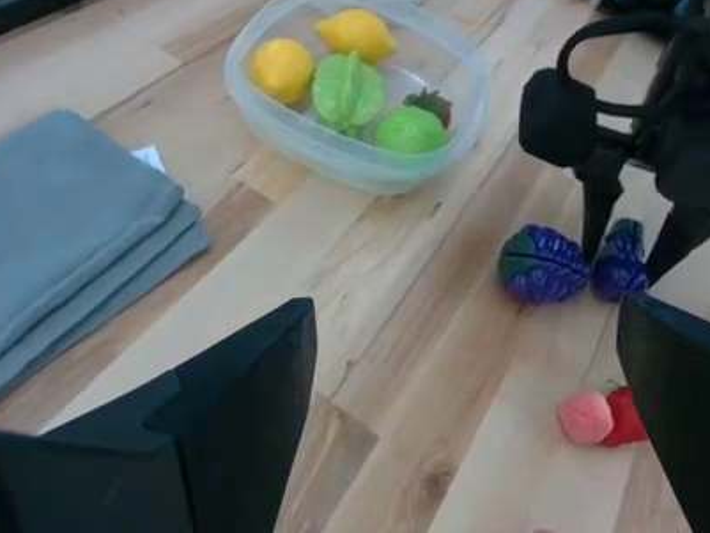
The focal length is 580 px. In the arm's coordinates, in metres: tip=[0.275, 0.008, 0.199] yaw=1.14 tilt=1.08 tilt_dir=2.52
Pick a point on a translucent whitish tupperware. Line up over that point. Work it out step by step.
Translucent whitish tupperware: at (434, 62)
Going straight down, the gripper lands: below the picture
Gap right in the picture ≈ 0.075 m
Gap up in the picture ≈ 0.373 m
Picture right, in the arm's axes = (cos(yaw), sin(yaw)) = (cos(1.14), sin(1.14)) = (0.418, 0.909)
Picture up, in the arm's axes = (-sin(yaw), cos(yaw)) = (-0.909, 0.418)
Move = gap right × picture right + gap up × picture up = 0.075 × (0.418, 0.909) + 0.373 × (-0.909, 0.418) = (-0.308, 0.224) m
Goal = tip + move = (0.275, 0.008) + (-0.308, 0.224) = (-0.033, 0.232) m
Length of the move = √((-0.308)² + 0.224²) = 0.381 m
Lined up before moving (within 0.02 m)? 0.381 ≥ 0.02, so no
